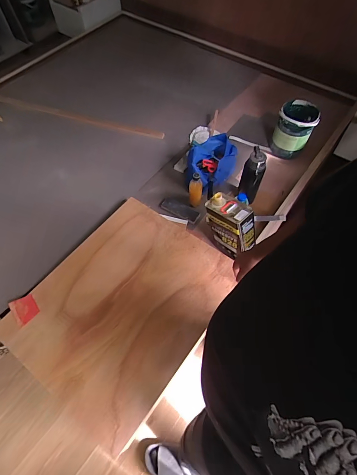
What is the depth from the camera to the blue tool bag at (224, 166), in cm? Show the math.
Edge pixels: (211, 136), (210, 192)
Real span across the line of sight ~ 25.4 cm
Span in the image = sqrt((211 - 210)**2 + (192 - 136)**2) = 56 px
Focal length ~ 290 px
Distance from the camera = focal length * real span / span in the image = 290 * 25.4 / 56 = 131.5 cm
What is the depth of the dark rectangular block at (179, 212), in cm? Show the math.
Edge pixels: (161, 201), (198, 219)
Real span across the line of sight ~ 18.2 cm
Span in the image = sqrt((198 - 161)**2 + (219 - 201)**2) = 41 px
Distance from the camera = focal length * real span / span in the image = 290 * 18.2 / 41 = 128.7 cm
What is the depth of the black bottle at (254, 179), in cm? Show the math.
Edge pixels: (258, 146), (240, 193)
Real span across the line of sight ~ 20.6 cm
Span in the image = sqrt((258 - 240)**2 + (193 - 146)**2) = 50 px
Distance from the camera = focal length * real span / span in the image = 290 * 20.6 / 50 = 119.5 cm
